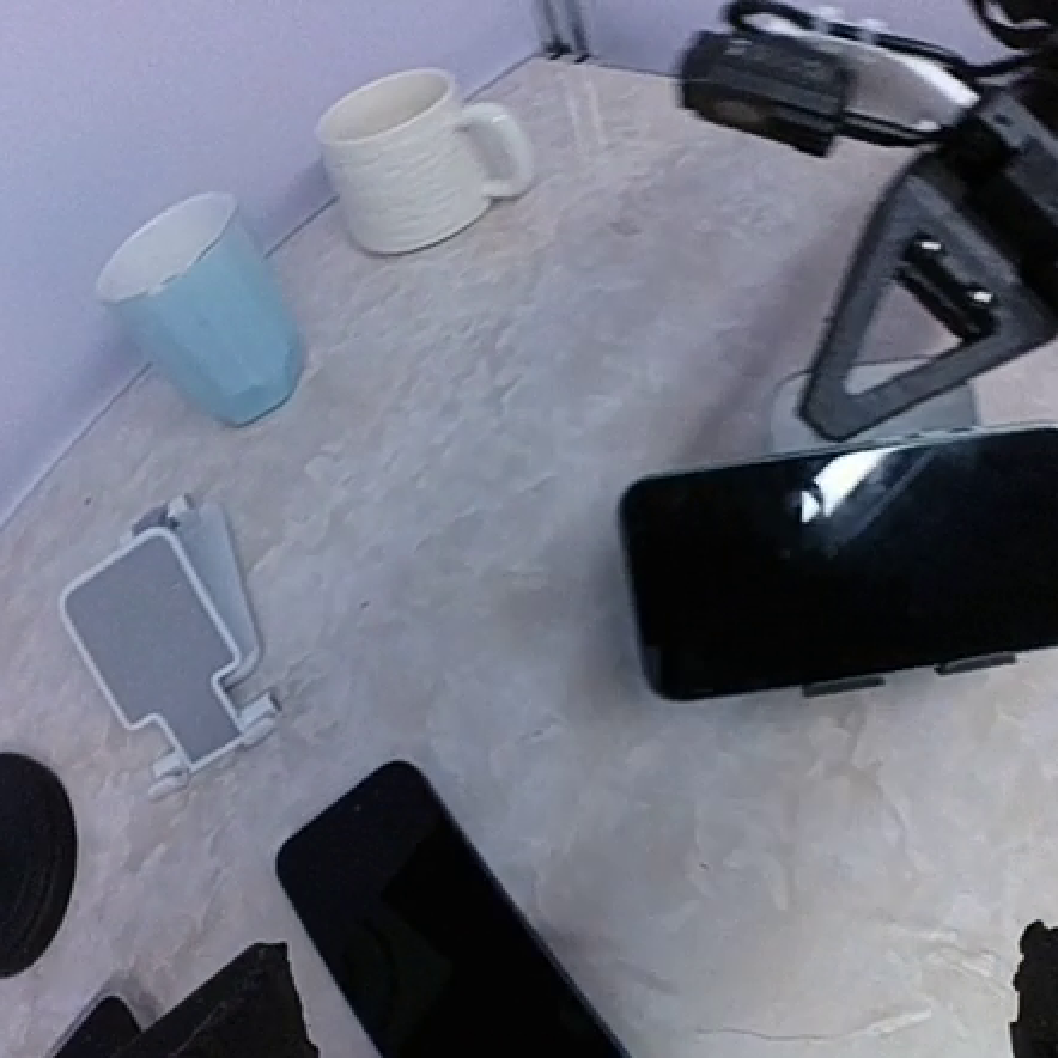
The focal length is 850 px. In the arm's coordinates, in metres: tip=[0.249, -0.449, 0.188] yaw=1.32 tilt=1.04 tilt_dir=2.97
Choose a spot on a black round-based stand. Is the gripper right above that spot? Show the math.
Black round-based stand: at (1, 843)
Going straight down, the gripper lands at: (741, 1034)
Error right in the image ≈ -0.327 m
Error up in the image ≈ 0.056 m
Image right, in the arm's axes = (cos(yaw), sin(yaw)) = (cos(1.32), sin(1.32)) = (0.248, 0.969)
Image up, in the arm's axes = (-sin(yaw), cos(yaw)) = (-0.969, 0.248)
Move = error right × image right + error up × image up = -0.327 × (0.248, 0.969) + 0.056 × (-0.969, 0.248) = (-0.135, -0.303) m
Goal = tip + move = (0.249, -0.449) + (-0.135, -0.303) = (0.114, -0.752) m
Length of the move = √((-0.135)² + (-0.303)²) = 0.332 m
Lined up (within 0.02 m)? 0.332 ≥ 0.02, so no
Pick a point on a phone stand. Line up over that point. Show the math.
Phone stand: at (159, 616)
Going straight down, the gripper lands at: (741, 1034)
Error right in the image ≈ -0.221 m
Error up in the image ≈ 0.149 m
Image right, in the arm's axes = (cos(yaw), sin(yaw)) = (cos(1.32), sin(1.32)) = (0.248, 0.969)
Image up, in the arm's axes = (-sin(yaw), cos(yaw)) = (-0.969, 0.248)
Move = error right × image right + error up × image up = -0.221 × (0.248, 0.969) + 0.149 × (-0.969, 0.248) = (-0.199, -0.177) m
Goal = tip + move = (0.249, -0.449) + (-0.199, -0.177) = (0.050, -0.626) m
Length of the move = √((-0.199)² + (-0.177)²) = 0.266 m
Lined up to begin with (within 0.02 m)? 0.266 ≥ 0.02, so no
